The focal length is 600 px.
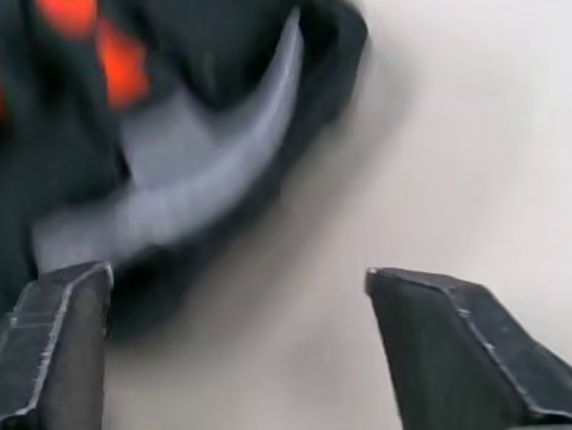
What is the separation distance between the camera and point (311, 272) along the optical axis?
0.573ft

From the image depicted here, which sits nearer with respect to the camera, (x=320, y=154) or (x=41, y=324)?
(x=41, y=324)

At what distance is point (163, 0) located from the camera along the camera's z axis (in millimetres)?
198

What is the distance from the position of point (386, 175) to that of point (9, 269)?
113 millimetres

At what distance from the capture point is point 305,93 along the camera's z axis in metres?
0.18

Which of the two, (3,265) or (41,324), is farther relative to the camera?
(3,265)

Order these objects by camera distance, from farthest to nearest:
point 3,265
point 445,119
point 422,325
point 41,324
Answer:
point 445,119
point 3,265
point 422,325
point 41,324

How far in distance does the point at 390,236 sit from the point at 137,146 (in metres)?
0.08

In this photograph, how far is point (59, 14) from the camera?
19.5cm

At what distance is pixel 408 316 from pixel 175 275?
0.08 m

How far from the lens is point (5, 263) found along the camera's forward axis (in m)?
0.16

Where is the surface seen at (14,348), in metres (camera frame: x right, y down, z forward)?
(-0.031, 0.015, 0.065)

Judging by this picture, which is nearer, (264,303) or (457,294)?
(457,294)

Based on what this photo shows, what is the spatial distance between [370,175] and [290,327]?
53 mm

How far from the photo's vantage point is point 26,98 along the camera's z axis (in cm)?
18.5

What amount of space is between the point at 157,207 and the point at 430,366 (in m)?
0.10

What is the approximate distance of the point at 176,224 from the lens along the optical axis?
165 millimetres

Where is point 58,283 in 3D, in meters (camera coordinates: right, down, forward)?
(-0.033, 0.010, 0.083)

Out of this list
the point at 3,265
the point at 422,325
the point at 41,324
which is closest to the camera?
the point at 41,324

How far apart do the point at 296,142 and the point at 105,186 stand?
0.186 ft

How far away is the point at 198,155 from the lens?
0.17 meters

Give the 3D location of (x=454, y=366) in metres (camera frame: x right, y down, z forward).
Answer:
(0.021, 0.019, 0.078)

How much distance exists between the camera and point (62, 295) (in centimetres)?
7.7
